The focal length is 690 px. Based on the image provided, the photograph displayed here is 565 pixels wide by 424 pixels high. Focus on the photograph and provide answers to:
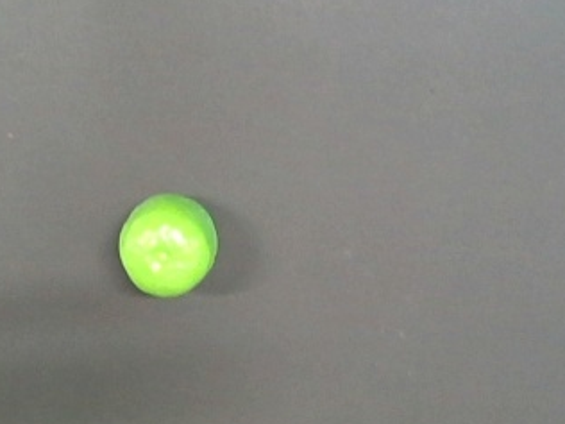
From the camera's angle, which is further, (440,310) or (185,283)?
(440,310)

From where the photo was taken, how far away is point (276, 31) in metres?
0.546

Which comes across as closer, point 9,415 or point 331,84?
point 331,84

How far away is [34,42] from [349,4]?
246 mm

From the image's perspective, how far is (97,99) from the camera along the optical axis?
1.795 feet

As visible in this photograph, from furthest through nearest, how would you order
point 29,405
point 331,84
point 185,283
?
point 29,405, point 331,84, point 185,283

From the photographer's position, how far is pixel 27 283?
0.572 meters

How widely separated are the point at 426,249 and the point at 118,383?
0.289 meters

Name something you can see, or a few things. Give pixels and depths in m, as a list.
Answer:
- apple (168, 245): 0.506 m

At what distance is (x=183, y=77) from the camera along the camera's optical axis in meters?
0.548

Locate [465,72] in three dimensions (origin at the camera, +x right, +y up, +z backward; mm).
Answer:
(143, 109, -561)

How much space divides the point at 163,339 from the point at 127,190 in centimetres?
13.2

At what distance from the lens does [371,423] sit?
61.4 cm

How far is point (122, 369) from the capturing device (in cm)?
59.1

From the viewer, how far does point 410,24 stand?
1.810ft

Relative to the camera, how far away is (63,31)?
0.536 meters

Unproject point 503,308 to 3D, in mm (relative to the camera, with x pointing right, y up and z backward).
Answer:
(188, -83, -600)

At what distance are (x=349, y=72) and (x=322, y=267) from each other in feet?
0.524
